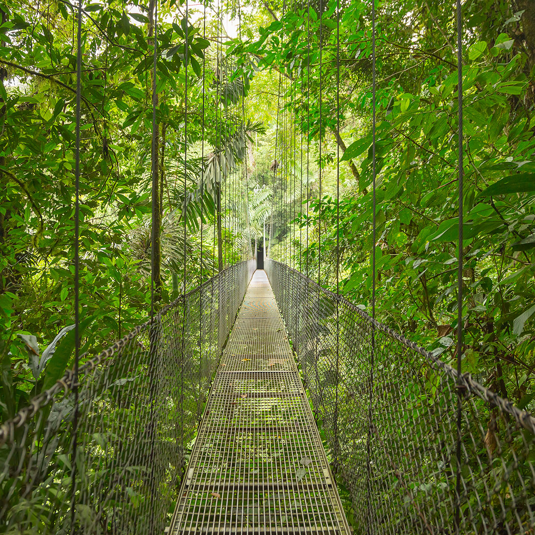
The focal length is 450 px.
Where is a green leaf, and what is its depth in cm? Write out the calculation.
Pixel: (62, 356)
Opposite edges: (43, 389), (91, 315)
Size in pixels = sqrt((91 - 43)^2 + (389 - 315)^2) = 88 px
Physical size: about 44.4 cm
Distance = focal length * physical size / size in pixels = 450 * 44.4 / 88 = 227.0 cm
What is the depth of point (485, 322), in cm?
285.5
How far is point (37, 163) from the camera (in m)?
3.13
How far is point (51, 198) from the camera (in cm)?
333.4
